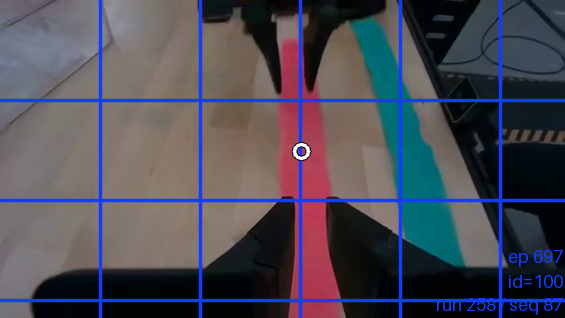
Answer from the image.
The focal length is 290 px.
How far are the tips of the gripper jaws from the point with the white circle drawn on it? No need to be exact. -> 214mm
